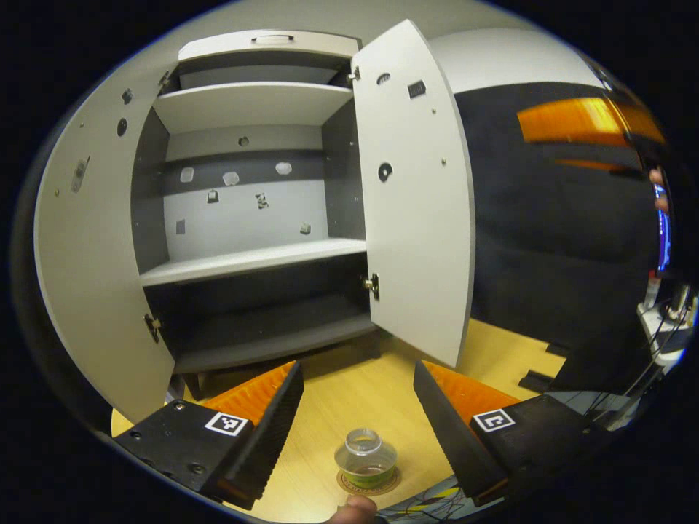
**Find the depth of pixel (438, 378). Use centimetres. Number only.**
11

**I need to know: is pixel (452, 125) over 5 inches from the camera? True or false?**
true

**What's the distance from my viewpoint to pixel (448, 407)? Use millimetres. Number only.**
82

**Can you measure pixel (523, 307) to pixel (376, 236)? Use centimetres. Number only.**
102

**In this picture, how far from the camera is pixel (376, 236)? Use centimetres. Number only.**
44

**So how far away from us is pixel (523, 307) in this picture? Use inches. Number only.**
36

